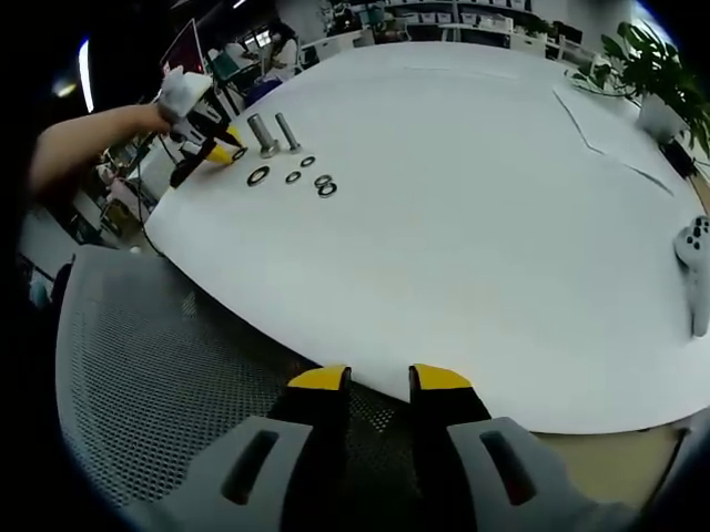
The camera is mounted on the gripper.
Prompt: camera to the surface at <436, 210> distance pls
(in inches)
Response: 6.9 in

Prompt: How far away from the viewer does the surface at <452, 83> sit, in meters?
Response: 0.313 m

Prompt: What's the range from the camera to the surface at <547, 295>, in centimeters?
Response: 12.2 cm

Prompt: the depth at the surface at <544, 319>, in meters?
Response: 0.115 m

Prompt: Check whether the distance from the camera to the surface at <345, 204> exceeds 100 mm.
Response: yes

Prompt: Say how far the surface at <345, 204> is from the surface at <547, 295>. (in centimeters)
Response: 17.7 cm

